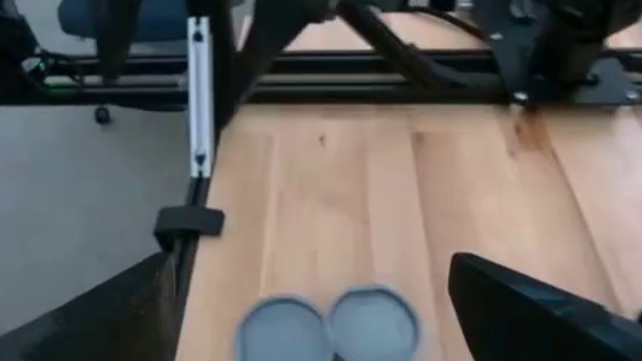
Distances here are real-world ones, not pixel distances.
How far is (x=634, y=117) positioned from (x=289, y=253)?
1.277 ft

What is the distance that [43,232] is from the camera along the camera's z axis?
1345 millimetres

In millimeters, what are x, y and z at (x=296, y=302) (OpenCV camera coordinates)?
(-17, 81, 306)

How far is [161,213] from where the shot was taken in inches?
16.02

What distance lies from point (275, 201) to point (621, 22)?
13.81 inches

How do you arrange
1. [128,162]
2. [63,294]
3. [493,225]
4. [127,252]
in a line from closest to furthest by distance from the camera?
1. [493,225]
2. [63,294]
3. [127,252]
4. [128,162]

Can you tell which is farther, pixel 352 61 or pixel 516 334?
pixel 352 61

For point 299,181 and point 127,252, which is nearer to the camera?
point 299,181

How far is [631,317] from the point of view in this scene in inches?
14.33

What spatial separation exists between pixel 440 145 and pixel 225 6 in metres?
0.250

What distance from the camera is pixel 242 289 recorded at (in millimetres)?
368

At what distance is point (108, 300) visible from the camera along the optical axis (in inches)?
2.92

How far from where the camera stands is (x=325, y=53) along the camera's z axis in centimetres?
54.0

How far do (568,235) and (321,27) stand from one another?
374mm

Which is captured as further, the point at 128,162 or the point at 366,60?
the point at 128,162

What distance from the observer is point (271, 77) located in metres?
0.525

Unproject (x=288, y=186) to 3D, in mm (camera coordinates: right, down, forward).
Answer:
(-32, 6, 439)

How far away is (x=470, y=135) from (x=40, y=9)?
2.485 metres

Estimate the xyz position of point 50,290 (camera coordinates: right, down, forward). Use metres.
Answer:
(-0.763, 0.311, 1.219)

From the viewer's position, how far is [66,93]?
1.635 feet

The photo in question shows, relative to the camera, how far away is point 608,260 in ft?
1.295

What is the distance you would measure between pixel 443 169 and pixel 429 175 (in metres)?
0.016

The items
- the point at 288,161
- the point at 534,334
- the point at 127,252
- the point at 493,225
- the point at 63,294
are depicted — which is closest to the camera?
the point at 534,334
